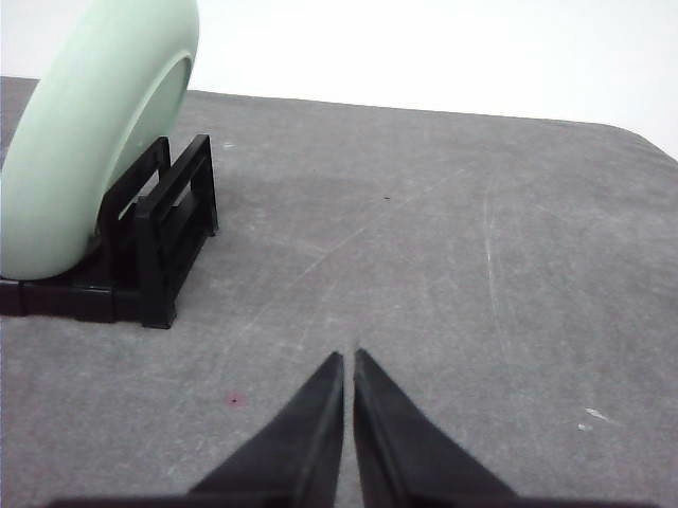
Prompt: Is it the surface at column 218, row 380 or the surface at column 648, row 158 that's closer to the camera?
Response: The surface at column 218, row 380

Prompt: how far away is the surface at column 71, row 196 from the camera in this shot
[centimeters]
Response: 21.6 centimeters

Prompt: Find the distance between the surface at column 217, row 341 and the surface at column 11, row 441. [centimeters]
Response: 10.6 centimeters

Prompt: does the surface at column 217, row 341 sit further than 10 centimeters away from the lens
Response: Yes

Prompt: How far off is the surface at column 271, row 415 from the surface at column 71, row 196, in centimeters?
Response: 14.0 centimeters

Prompt: I'm trying to tell which is farther from the camera, the surface at column 593, row 240 or the surface at column 11, row 441.
Response: The surface at column 593, row 240

